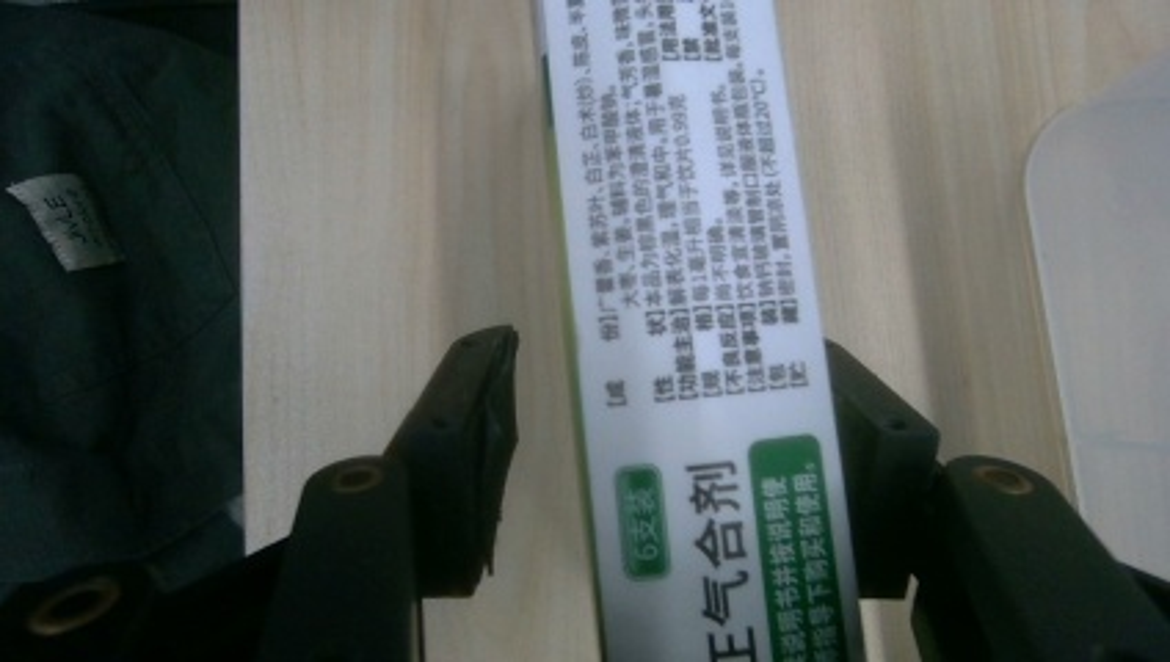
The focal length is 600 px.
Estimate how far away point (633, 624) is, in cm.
6.4
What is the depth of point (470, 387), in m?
0.081
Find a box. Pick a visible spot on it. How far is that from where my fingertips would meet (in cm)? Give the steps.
Where the fingertips would meet: pixel (631, 365), depth ≈ 11.2 cm
Box: pixel (691, 277), depth ≈ 6.7 cm
Ahead = object depth - fingertip depth = 6.7 - 11.2 = -4.5 cm
Right of the fingertips ≈ 0.3 cm
Down from the fingertips ≈ -1.2 cm
Straight-line distance = √(ahead² + right² + down²) = √((-4.5)² + 0.3² + (-1.2)²) = 4.7 cm
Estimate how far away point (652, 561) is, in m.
0.064
